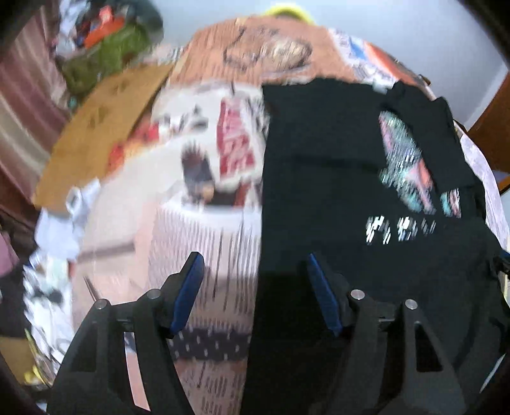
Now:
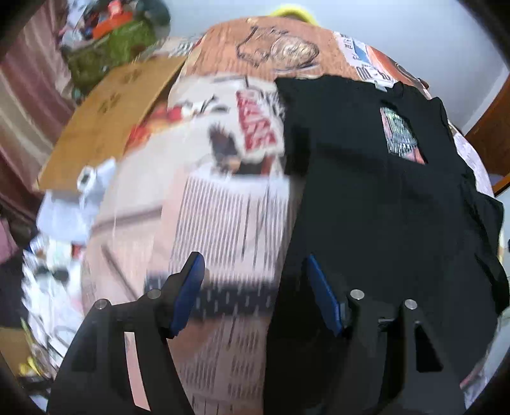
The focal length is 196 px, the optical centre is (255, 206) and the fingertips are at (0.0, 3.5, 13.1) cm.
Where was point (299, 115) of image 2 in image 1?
[285, 126]
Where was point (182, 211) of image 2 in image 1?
[153, 246]
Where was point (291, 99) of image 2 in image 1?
[276, 109]
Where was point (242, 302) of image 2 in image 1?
[213, 345]
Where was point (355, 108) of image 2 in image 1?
[349, 115]
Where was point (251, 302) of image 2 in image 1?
[221, 345]
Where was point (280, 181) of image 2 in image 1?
[256, 214]
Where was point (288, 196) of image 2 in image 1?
[261, 231]
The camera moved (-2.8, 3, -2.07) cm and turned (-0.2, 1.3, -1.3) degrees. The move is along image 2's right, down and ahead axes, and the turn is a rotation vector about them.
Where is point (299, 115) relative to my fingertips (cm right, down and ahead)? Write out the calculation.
Match in image 1: (285, 126)
Lens distortion: too large to triangulate
Depth ~ 22.1 cm
Right of the camera ~ 5.5 cm
Down from the camera ~ -11.4 cm
From the fingertips = (right, down, depth) - fingertips = (5.5, -11.4, 22.1) - (0.0, 3.5, 13.1) = (5.5, -14.9, 9.0) cm
If I closed now, would that point be between the fingertips? no
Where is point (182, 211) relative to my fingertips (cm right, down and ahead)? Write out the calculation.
Match in image 1: (153, 246)
Lens distortion: too large to triangulate
Depth ~ 18.0 cm
Right of the camera ~ -7.1 cm
Down from the camera ~ 0.5 cm
From the fingertips = (right, down, depth) - fingertips = (-7.1, 0.5, 18.0) - (0.0, 3.5, 13.1) = (-7.1, -3.0, 4.9) cm
If I closed now, would that point be between the fingertips? no
